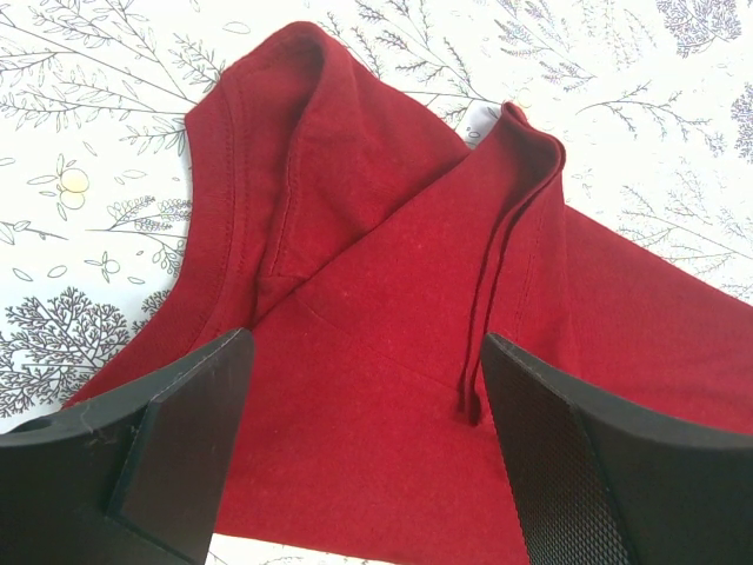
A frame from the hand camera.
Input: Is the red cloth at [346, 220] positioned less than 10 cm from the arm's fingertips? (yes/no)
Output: Yes
